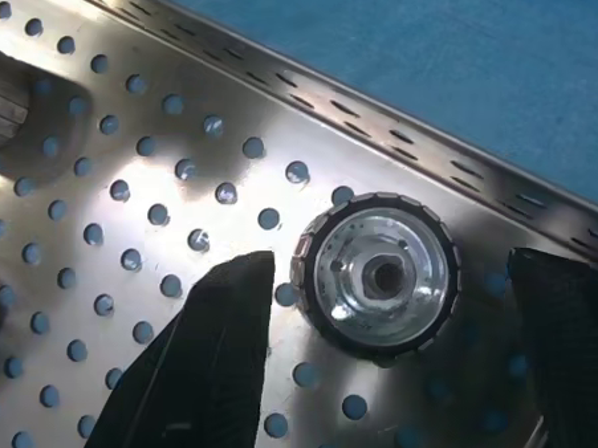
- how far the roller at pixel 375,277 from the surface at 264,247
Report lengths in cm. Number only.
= 3.1
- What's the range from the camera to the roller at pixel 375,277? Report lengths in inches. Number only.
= 5.0
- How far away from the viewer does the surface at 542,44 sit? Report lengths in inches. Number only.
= 5.0
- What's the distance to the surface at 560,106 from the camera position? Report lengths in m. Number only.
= 0.124
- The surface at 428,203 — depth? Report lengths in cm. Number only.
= 13.0
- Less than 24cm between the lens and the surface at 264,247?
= yes
